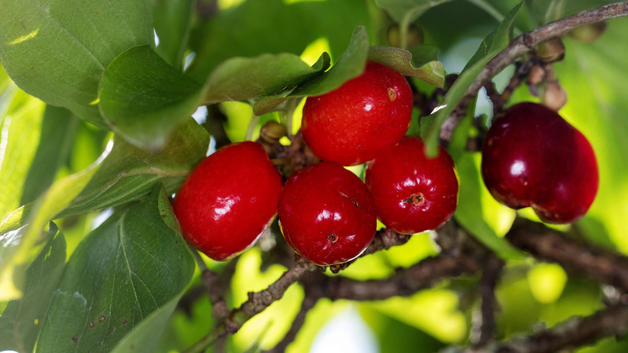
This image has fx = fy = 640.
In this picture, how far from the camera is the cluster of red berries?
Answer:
Roughly 0.087 m
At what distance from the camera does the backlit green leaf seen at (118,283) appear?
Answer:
Roughly 0.088 m
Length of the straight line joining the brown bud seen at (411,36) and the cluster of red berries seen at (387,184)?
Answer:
Roughly 0.043 m
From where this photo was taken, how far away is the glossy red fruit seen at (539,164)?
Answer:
Roughly 0.095 m
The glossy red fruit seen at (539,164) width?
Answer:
Roughly 0.015 m
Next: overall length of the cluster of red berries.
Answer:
Roughly 0.056 m
